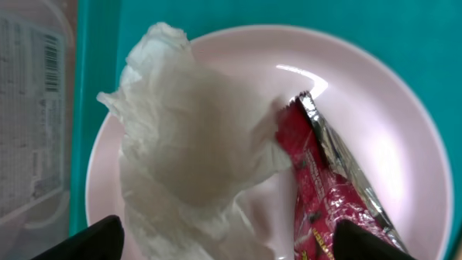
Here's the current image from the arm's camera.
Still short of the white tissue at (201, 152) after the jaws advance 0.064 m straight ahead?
nope
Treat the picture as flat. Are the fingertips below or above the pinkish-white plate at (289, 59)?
below
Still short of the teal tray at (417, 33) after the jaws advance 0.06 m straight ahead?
yep
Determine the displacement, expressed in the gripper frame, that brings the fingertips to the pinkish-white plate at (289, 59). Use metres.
0.031 m to the right, then 0.053 m up, then 0.062 m forward
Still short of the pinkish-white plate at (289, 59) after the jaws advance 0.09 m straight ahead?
nope
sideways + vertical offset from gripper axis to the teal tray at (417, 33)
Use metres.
0.104 m to the right, then 0.065 m up
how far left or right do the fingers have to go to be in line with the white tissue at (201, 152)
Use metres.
0.013 m to the left
